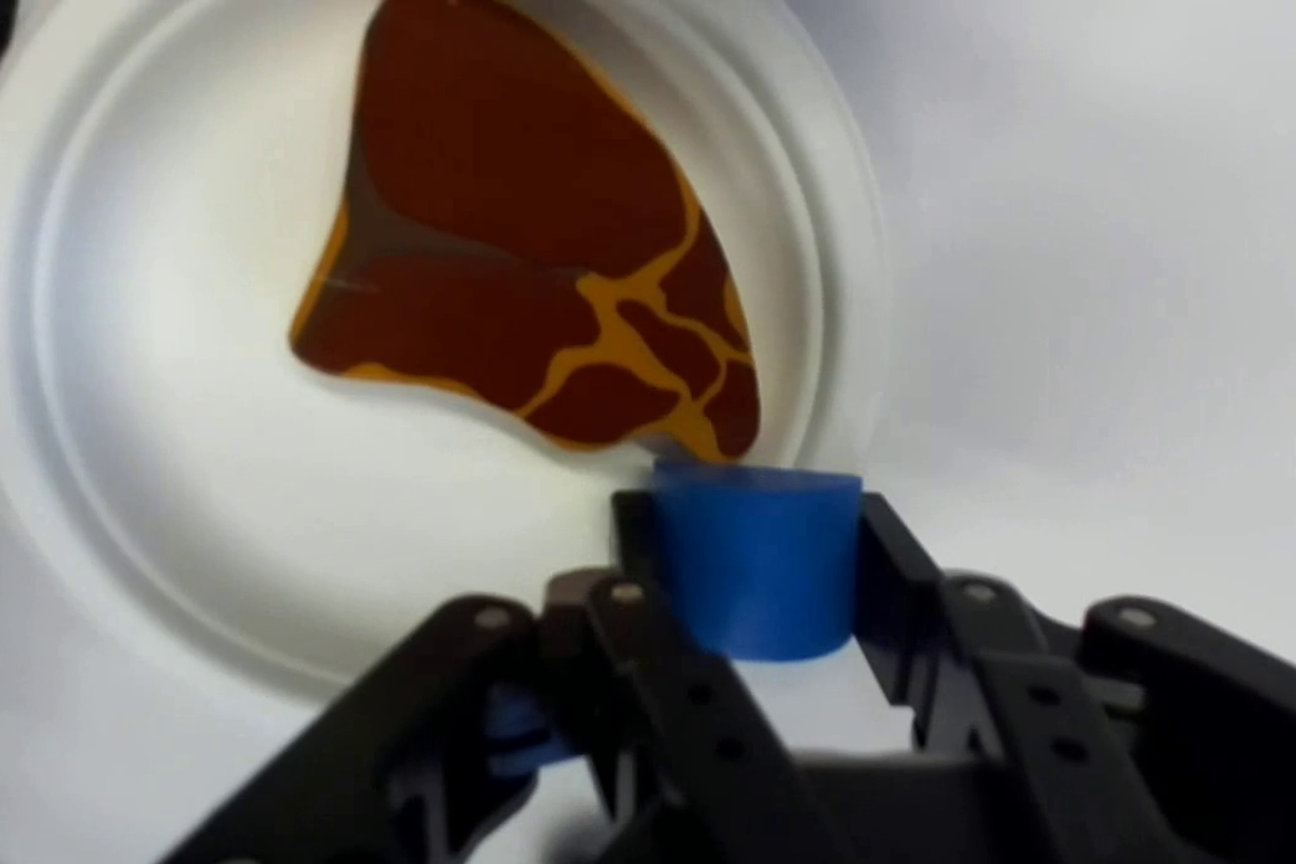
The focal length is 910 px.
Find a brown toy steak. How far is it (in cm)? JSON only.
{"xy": [523, 237], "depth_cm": 16.3}
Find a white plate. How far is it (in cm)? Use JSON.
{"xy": [188, 534], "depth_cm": 17.9}
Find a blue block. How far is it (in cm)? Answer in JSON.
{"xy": [759, 565], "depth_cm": 14.5}
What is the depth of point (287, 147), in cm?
16.5
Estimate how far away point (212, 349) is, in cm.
17.3
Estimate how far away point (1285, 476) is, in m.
0.163
